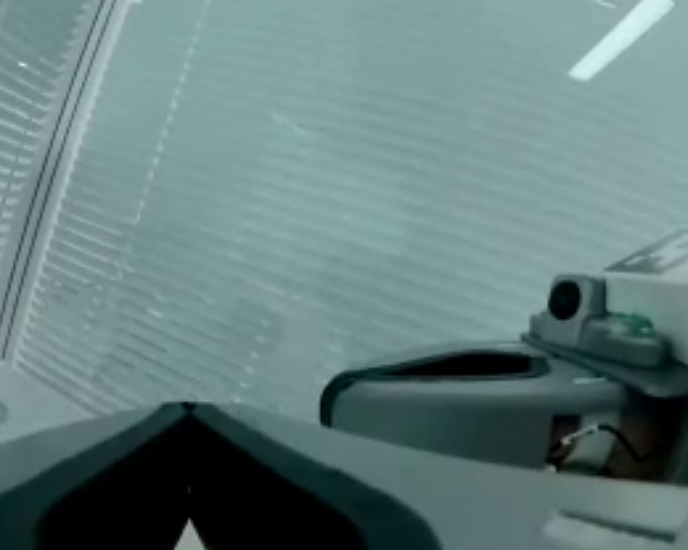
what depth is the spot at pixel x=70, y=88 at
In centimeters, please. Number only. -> 43.9
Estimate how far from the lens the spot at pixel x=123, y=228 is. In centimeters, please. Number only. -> 50.9
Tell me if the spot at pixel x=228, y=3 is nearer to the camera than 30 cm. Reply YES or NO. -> NO
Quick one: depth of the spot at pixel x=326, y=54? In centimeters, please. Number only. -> 49.6
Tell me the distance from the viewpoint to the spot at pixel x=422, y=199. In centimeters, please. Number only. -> 52.3
